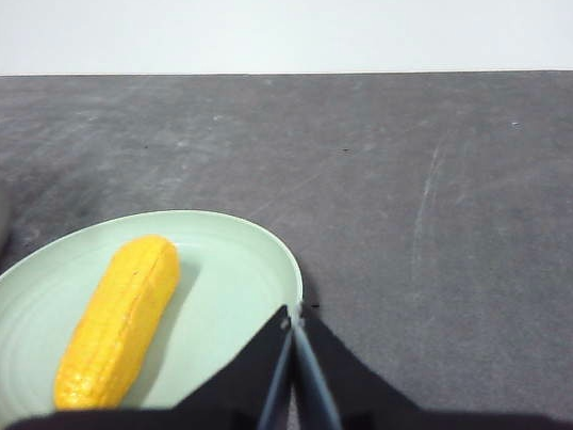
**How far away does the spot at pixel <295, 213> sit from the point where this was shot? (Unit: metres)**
About 0.415 metres.

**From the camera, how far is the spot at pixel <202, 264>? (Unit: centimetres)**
About 35.2 centimetres.

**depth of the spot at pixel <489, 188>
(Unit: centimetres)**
About 43.2 centimetres.

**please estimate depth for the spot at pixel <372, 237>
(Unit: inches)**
About 14.9 inches.

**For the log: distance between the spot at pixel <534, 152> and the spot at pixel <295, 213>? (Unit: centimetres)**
About 26.3 centimetres.

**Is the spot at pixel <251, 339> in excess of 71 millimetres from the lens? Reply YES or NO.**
YES.

